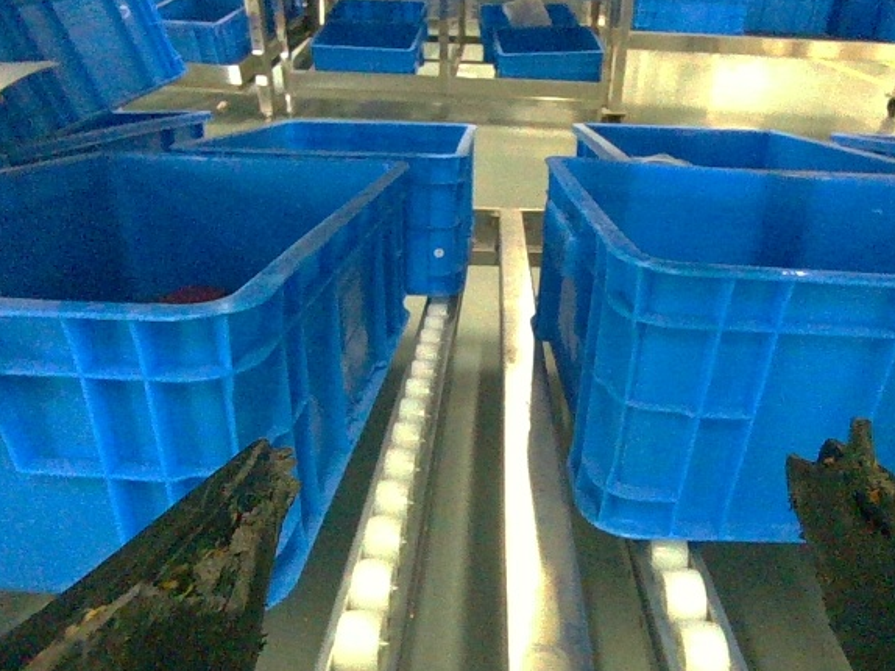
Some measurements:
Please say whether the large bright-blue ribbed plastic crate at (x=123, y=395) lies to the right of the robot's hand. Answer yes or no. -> No.
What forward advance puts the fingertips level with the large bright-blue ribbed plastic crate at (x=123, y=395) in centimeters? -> Approx. 12.8 cm.
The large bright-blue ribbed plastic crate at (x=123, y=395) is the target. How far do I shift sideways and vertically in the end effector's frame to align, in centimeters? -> Left by 15.8 cm, down by 8.2 cm.
